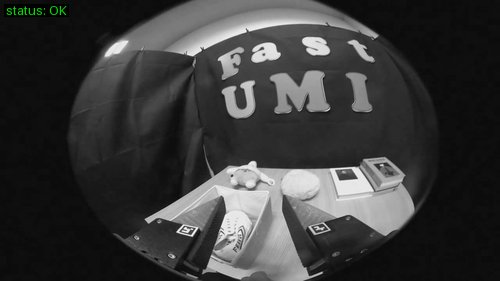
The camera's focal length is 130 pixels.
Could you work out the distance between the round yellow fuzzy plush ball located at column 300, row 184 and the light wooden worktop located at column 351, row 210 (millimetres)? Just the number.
262
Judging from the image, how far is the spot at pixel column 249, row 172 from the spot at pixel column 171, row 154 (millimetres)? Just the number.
732
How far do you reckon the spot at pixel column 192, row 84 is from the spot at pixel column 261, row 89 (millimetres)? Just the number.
781
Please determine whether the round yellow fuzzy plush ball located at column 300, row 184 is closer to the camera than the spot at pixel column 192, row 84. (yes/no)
Yes
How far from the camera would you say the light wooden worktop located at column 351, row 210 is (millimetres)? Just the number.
312
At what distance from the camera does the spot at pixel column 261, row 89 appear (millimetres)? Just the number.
854
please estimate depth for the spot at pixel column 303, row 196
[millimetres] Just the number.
435
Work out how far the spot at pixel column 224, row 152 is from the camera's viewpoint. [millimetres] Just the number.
1158
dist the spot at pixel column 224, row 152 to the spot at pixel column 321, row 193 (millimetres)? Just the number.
905
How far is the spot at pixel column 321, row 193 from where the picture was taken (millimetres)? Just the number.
486
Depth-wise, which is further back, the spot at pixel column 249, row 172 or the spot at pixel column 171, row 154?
spot at pixel column 171, row 154
